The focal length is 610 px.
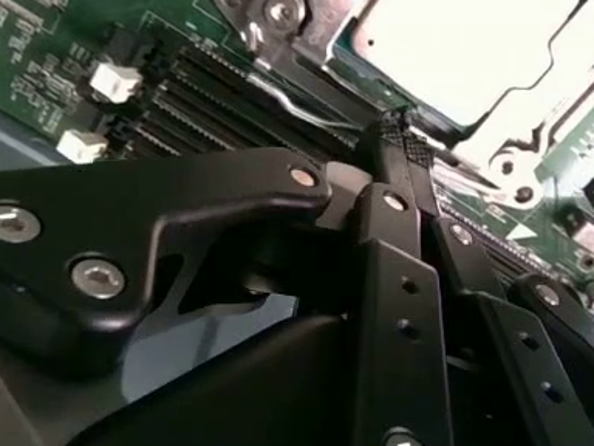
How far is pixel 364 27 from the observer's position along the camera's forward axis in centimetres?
14.1

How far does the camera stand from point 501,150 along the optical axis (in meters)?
0.156

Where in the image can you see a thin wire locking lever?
(293, 106)

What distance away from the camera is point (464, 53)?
141mm

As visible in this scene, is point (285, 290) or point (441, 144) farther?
point (441, 144)

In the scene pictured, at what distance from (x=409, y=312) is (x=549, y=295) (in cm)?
4.5

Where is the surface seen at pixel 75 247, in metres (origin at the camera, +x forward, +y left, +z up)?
(0.076, 0.027, -0.003)

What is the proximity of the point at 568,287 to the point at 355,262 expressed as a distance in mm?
112

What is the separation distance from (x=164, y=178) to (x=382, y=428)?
5.1 centimetres

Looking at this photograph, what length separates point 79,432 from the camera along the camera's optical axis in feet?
0.210

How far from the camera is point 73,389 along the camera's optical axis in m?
0.072

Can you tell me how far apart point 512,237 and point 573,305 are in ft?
0.199

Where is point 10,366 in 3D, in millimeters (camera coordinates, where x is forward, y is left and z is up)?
(71, 32, -16)

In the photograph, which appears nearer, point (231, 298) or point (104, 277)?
point (104, 277)

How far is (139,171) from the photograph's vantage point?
9.4 centimetres

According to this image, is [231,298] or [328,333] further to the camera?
[231,298]

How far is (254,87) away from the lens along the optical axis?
0.517 feet

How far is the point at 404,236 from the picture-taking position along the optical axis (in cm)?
11.0
